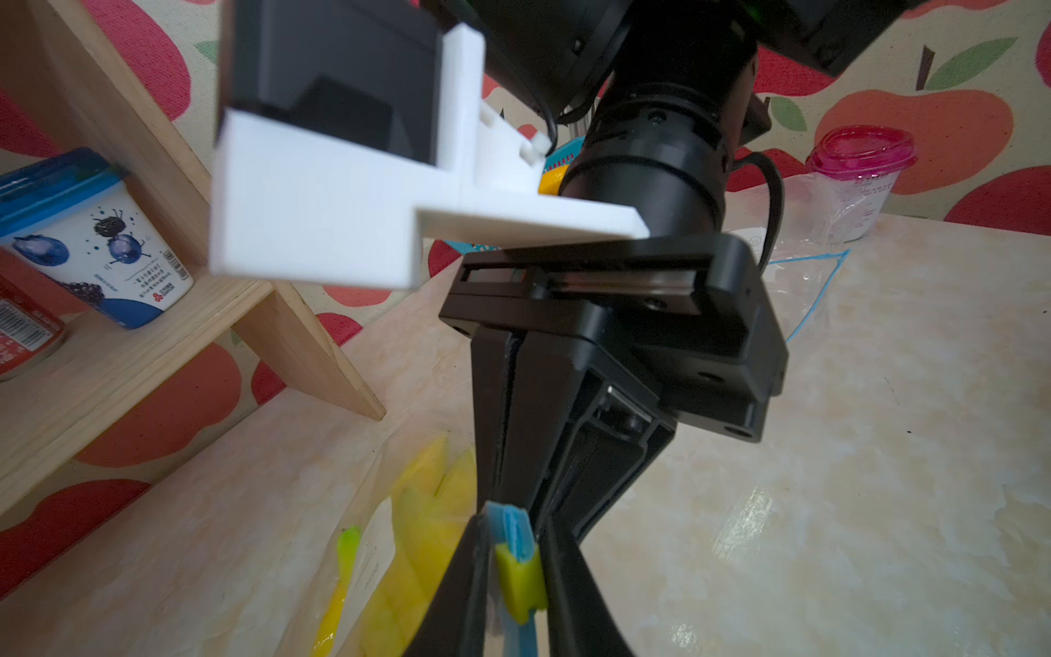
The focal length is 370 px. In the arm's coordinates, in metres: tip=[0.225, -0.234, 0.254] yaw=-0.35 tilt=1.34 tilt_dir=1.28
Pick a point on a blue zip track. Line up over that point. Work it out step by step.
Blue zip track: at (515, 520)
Going straight down, the gripper lands: below the picture
Error right in the picture: about 0.005 m
Error up in the picture: about -0.007 m, after correcting for the viewing angle (in raw pixels, the point is above the landing spot)
Picture right, in the arm's axes = (cos(yaw), sin(yaw)) = (cos(-0.35), sin(-0.35)) = (0.939, -0.343)
Picture up, in the arm's axes = (-sin(yaw), cos(yaw)) = (0.343, 0.939)
Move = error right * picture right + error up * picture up = 0.005 * (0.939, -0.343) + (-0.007) * (0.343, 0.939) = (0.002, -0.008) m
New position = tip + move = (0.225, -0.234) + (0.002, -0.008) = (0.227, -0.242) m
Length of the move = sqrt(0.002^2 + (-0.008)^2) = 0.008 m
Lined up to begin with (within 0.02 m)? 0.008 < 0.02, so yes
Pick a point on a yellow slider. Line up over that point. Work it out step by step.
Yellow slider: at (520, 589)
Going straight down, the gripper lands: below the picture
Error right in the picture: about 0.004 m
Error up in the picture: about -0.018 m, after correcting for the viewing angle (in raw pixels, the point is above the landing spot)
Picture right, in the arm's axes = (cos(yaw), sin(yaw)) = (cos(-0.35), sin(-0.35)) = (0.939, -0.343)
Picture up, in the arm's axes = (-sin(yaw), cos(yaw)) = (0.343, 0.939)
Move = error right * picture right + error up * picture up = 0.004 * (0.939, -0.343) + (-0.018) * (0.343, 0.939) = (-0.002, -0.018) m
New position = tip + move = (0.225, -0.234) + (-0.002, -0.018) = (0.223, -0.252) m
Length of the move = sqrt((-0.002)^2 + (-0.018)^2) = 0.018 m
Lined up to begin with (within 0.02 m)? 0.018 < 0.02, so yes
